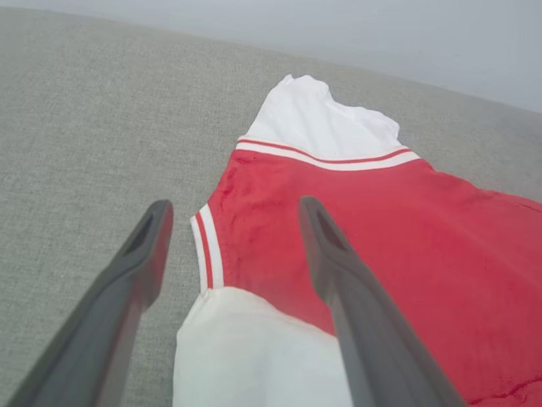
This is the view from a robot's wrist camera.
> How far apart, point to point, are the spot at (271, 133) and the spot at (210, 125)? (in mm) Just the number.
55
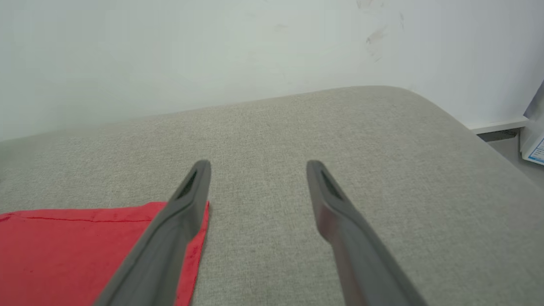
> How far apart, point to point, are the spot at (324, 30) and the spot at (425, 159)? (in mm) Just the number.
359
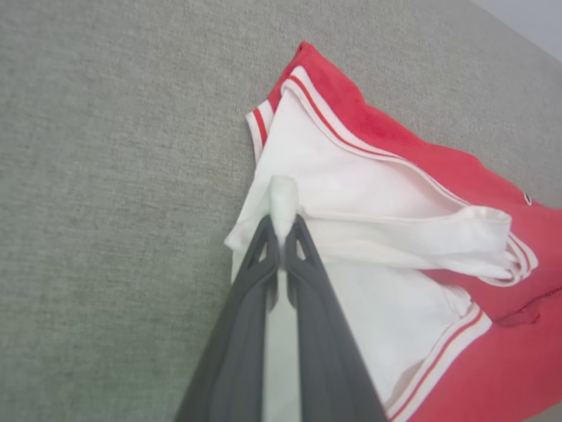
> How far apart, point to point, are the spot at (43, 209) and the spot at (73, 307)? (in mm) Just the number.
41
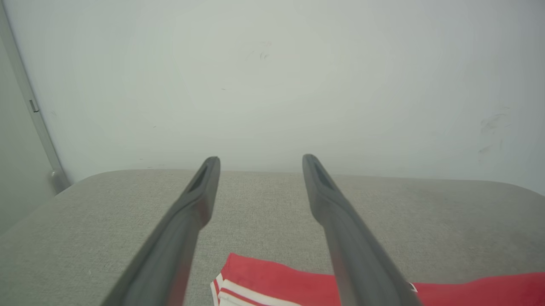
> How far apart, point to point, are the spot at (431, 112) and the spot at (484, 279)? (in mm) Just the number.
505
